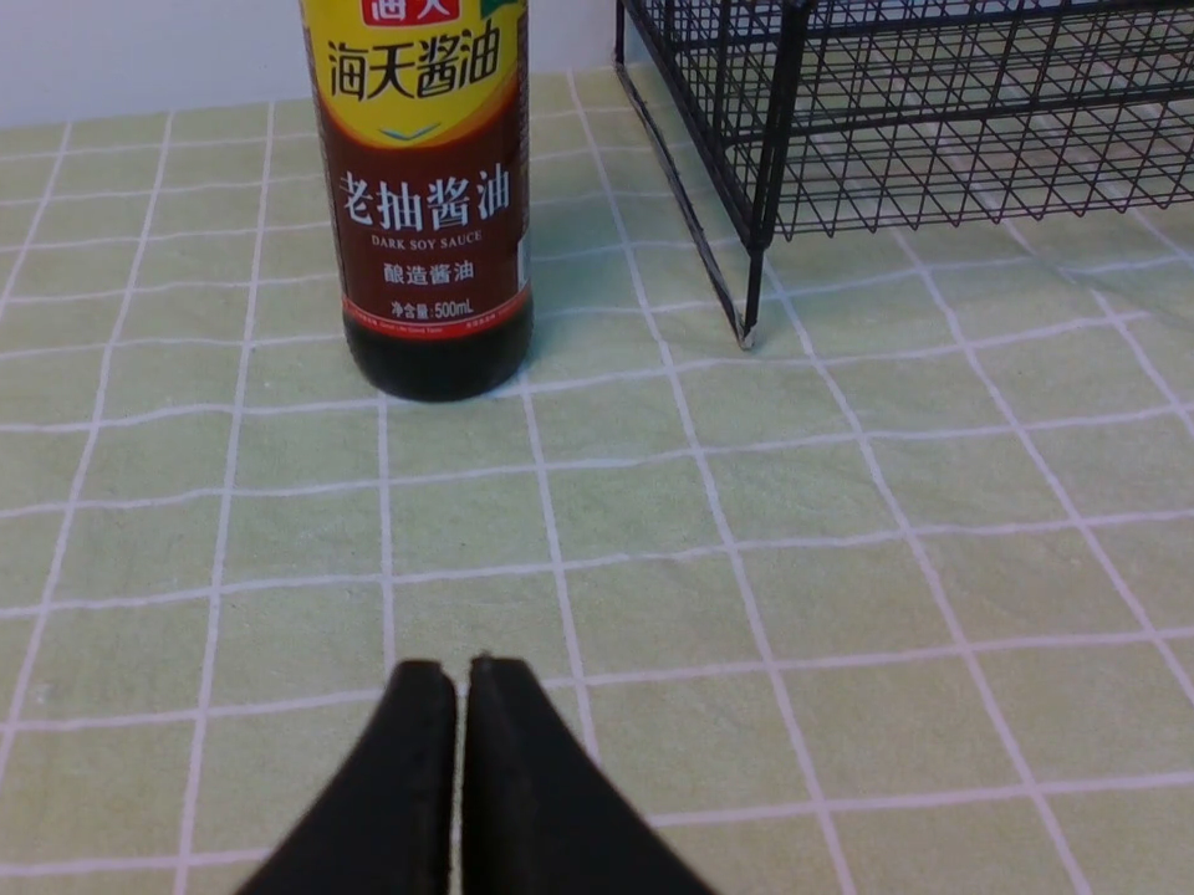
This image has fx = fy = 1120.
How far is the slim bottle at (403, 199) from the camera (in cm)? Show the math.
True span ~ 6.1 cm
Edges: (329, 201), (529, 198)
Span in the image = sqrt((529 - 329)**2 + (201 - 198)**2) = 200 px
Depth = focal length * true span / span in the image = 1120 * 6.1 / 200 = 34.2 cm
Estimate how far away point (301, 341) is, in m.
0.40
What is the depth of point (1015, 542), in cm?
30.9
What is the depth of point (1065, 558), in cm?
30.5
